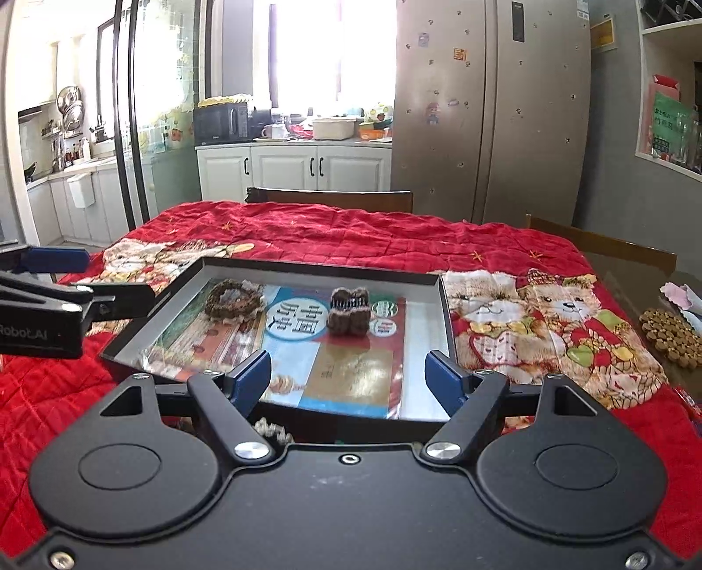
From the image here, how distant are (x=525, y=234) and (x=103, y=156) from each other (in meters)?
3.78

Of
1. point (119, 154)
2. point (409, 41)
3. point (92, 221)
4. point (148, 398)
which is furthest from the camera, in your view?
point (92, 221)

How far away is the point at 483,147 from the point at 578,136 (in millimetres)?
480

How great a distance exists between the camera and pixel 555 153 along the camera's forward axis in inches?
46.63

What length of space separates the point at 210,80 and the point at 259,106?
0.60 meters

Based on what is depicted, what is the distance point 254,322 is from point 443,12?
4.744 ft

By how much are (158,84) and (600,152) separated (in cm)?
259.3

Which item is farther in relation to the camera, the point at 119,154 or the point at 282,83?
the point at 282,83

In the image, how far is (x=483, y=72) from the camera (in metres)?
1.11

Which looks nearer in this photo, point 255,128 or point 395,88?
point 395,88

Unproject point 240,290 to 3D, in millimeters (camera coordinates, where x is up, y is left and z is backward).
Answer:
(-17, 132, -383)

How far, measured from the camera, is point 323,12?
1.77 meters

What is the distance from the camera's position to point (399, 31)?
1.11m

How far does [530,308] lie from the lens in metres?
0.38

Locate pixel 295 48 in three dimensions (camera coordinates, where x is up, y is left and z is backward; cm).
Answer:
(166.7, 39.0, -195.4)

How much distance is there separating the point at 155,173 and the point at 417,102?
1.70 meters

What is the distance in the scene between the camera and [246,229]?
603 millimetres

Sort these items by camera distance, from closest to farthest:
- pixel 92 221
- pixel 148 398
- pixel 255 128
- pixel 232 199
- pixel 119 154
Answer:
pixel 148 398 → pixel 119 154 → pixel 255 128 → pixel 232 199 → pixel 92 221

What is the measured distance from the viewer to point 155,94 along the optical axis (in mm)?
1648

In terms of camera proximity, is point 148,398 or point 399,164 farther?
point 399,164

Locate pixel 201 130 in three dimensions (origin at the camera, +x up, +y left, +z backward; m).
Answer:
(1.021, 1.030, -1.955)

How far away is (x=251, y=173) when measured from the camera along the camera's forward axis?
6.500 feet

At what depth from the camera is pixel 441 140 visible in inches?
51.54
